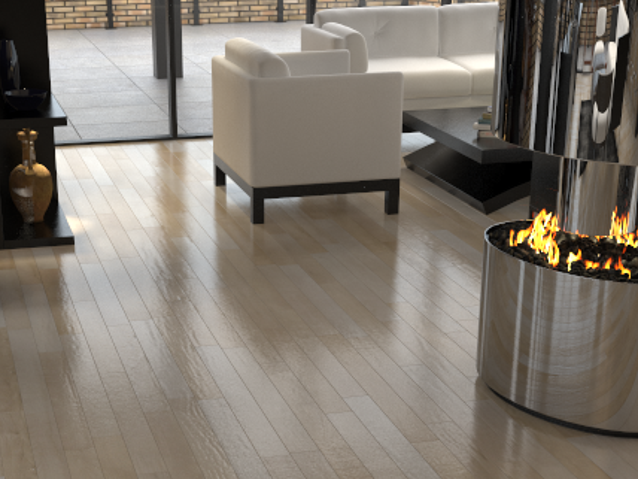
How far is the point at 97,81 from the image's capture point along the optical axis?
9073 millimetres

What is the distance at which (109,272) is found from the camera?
614 cm

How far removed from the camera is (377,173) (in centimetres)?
713

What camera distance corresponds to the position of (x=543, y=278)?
4344 mm

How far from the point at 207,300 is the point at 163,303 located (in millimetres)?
196

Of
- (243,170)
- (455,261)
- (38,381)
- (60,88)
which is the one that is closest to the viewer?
(38,381)

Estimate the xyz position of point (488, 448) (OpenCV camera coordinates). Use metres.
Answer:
(0.55, 0.67, 4.23)

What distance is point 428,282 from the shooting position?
19.7 ft

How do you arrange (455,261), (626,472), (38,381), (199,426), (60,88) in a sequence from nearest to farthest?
(626,472), (199,426), (38,381), (455,261), (60,88)

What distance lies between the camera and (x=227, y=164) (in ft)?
24.7

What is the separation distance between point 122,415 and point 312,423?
654 mm

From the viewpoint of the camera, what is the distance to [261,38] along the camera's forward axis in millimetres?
9322

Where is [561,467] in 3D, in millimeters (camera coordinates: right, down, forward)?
(754, 709, 4098)

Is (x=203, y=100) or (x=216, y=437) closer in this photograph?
(x=216, y=437)

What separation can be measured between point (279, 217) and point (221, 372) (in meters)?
2.37

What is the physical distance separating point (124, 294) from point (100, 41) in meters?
3.62

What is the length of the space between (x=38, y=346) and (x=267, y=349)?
909 mm

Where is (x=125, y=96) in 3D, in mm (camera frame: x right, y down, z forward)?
(-1325, -969, 9151)

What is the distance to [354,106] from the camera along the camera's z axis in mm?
7004

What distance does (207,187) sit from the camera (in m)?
7.85

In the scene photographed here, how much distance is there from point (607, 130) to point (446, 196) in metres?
3.54

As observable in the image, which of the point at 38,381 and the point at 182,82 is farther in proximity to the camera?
the point at 182,82

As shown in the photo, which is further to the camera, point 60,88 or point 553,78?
point 60,88
